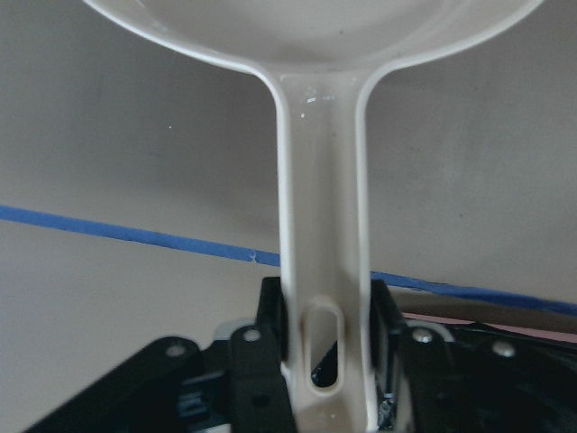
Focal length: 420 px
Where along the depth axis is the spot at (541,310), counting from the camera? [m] 0.298 m.
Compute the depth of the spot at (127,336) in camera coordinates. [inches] 11.4 in.
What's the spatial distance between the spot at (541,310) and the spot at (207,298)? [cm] 23.7 cm.
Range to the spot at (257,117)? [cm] 26.9 cm.
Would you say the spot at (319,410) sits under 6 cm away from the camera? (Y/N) N.
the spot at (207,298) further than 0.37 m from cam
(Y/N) N.
